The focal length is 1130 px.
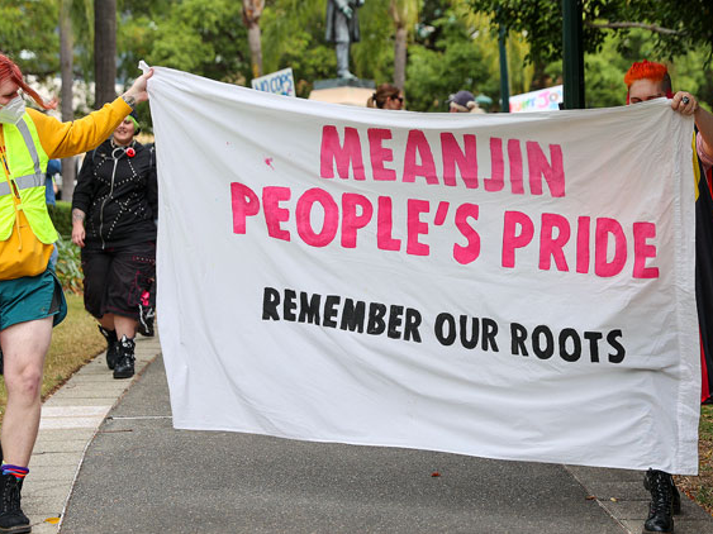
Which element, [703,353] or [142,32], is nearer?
[703,353]

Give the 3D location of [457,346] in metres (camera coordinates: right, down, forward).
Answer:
(0.43, 0.33, 4.76)

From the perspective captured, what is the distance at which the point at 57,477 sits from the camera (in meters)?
5.19

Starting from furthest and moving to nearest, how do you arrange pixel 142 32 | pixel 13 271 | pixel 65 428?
1. pixel 142 32
2. pixel 65 428
3. pixel 13 271

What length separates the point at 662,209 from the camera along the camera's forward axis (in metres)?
4.63

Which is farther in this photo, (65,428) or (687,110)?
(65,428)

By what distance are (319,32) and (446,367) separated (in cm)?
3816

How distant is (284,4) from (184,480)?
95.8ft

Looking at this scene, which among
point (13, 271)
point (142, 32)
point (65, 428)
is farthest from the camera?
point (142, 32)

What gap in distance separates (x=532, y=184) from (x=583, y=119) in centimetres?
34

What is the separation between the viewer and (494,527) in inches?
181

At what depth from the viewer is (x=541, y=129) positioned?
475 centimetres

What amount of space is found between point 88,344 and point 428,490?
5.45 metres

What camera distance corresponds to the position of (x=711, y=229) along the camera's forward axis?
4.61 metres

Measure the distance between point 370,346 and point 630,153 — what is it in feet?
4.44

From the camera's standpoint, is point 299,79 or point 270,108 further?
point 299,79

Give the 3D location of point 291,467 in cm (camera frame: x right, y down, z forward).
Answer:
(-32, 99, 554)

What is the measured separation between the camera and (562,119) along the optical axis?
4.73 metres

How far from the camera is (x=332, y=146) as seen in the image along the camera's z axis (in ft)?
16.0

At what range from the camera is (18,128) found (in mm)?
4590

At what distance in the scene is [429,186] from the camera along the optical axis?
4.82 metres

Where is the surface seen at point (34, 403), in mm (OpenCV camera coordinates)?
(-1300, 550, 4548)

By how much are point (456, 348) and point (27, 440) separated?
5.91 feet
